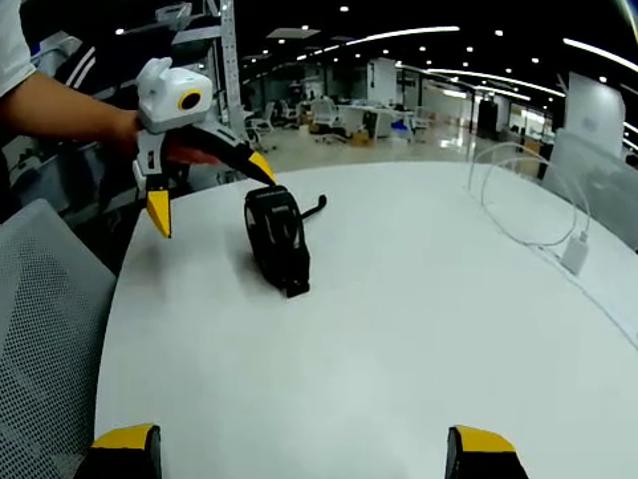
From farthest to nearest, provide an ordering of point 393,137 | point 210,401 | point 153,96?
1. point 393,137
2. point 153,96
3. point 210,401

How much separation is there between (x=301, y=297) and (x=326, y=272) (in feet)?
0.152

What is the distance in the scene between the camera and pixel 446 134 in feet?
15.431

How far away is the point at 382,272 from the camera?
29.4 centimetres

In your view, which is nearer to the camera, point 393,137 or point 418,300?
point 418,300

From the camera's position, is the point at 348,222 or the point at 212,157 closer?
the point at 212,157

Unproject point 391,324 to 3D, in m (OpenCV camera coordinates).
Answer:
(0.064, 0.072, 0.229)

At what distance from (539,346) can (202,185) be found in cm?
107.5

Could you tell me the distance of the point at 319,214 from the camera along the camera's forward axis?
1.368 feet

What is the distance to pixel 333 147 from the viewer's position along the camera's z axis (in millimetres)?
3890

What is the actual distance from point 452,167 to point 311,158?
9.162ft

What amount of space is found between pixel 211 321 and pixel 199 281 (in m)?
0.066

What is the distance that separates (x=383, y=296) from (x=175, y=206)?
432 millimetres

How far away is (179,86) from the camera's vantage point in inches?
9.03

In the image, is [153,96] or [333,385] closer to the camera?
[333,385]

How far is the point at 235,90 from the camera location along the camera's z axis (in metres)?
0.855

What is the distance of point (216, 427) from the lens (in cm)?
14.3

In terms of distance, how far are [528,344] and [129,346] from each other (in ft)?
1.248

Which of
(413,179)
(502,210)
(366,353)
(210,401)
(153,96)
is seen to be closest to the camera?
(210,401)

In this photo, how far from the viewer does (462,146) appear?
4.417m

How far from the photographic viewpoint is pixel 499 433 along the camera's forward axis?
133mm

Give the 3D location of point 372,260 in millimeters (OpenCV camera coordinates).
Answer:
(60, 23, 313)

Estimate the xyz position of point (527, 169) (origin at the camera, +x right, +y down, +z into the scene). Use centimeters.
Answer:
(376.6, -147.5, 400.0)
